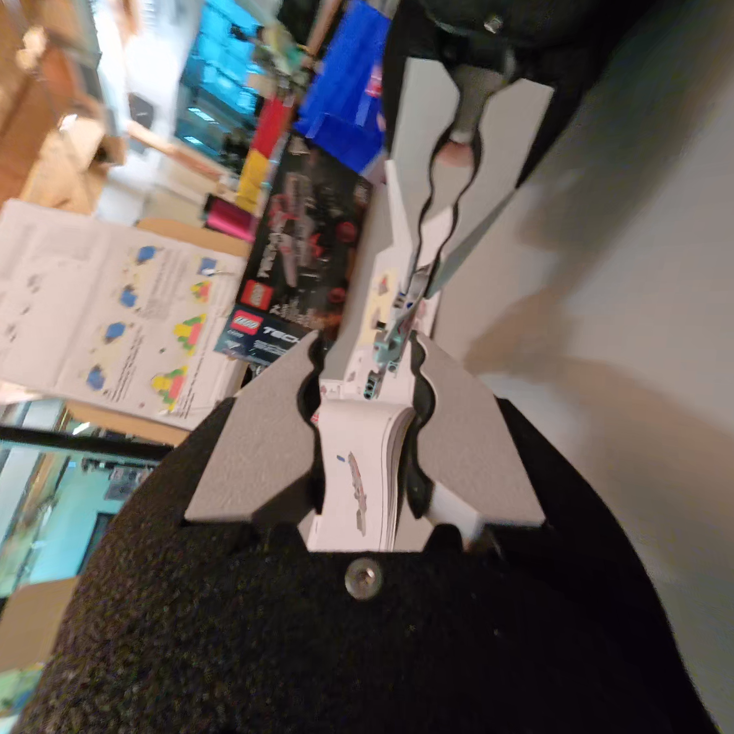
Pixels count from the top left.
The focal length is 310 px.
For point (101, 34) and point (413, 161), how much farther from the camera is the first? 334.4 cm
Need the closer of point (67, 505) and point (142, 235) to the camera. Point (142, 235)
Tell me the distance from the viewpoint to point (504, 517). 6.3 cm
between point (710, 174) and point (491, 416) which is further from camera Point (710, 174)
